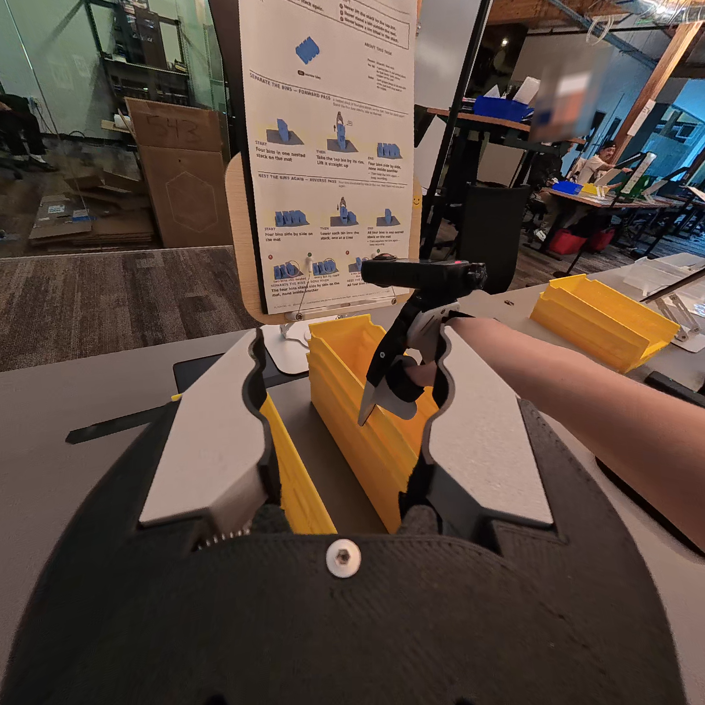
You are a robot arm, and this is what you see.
**Checking: how far is pixel [441, 11] from my camera right now? Round it.**
399 centimetres.

**From the camera's viewpoint, is pixel [232, 285] closer in than the instruction board at [328, 152]? (Y/N)**
N.

**Give me the depth of pixel [651, 528]. Round it.**
44 centimetres.

